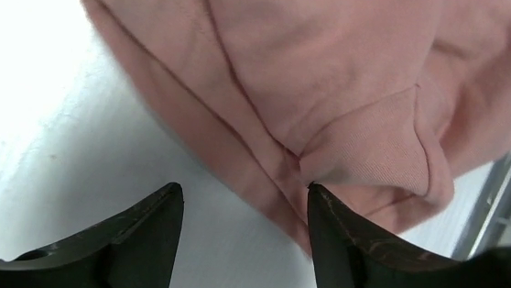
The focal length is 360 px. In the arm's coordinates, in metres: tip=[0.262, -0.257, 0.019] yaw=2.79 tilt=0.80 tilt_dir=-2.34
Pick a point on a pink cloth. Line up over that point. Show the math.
Pink cloth: at (367, 62)
Going straight down, the gripper lands at: (238, 188)
Gap right in the image ≈ 0.042 m
Gap up in the image ≈ 0.052 m
Image right, in the arm's axes = (cos(yaw), sin(yaw)) = (cos(2.79), sin(2.79)) = (-0.939, 0.344)
Image up, in the arm's axes = (-sin(yaw), cos(yaw)) = (-0.344, -0.939)
Move = gap right · image right + gap up · image up = 0.042 · (-0.939, 0.344) + 0.052 · (-0.344, -0.939) = (-0.057, -0.034) m
Target = tip + move = (0.262, -0.257) + (-0.057, -0.034) = (0.205, -0.291) m
Distance to move = √((-0.057)² + (-0.034)²) = 0.066 m
Lined up to begin with (within 0.02 m)? 0.066 ≥ 0.02, so no
